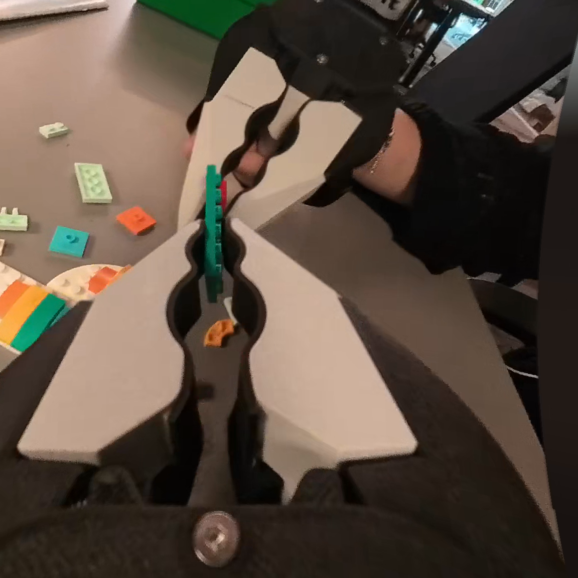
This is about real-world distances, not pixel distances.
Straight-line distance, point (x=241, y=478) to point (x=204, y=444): 0.02 m.
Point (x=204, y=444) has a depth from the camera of 0.17 m.
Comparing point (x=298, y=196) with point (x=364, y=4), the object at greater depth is point (x=364, y=4).
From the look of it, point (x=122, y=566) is 0.05 m from the camera.
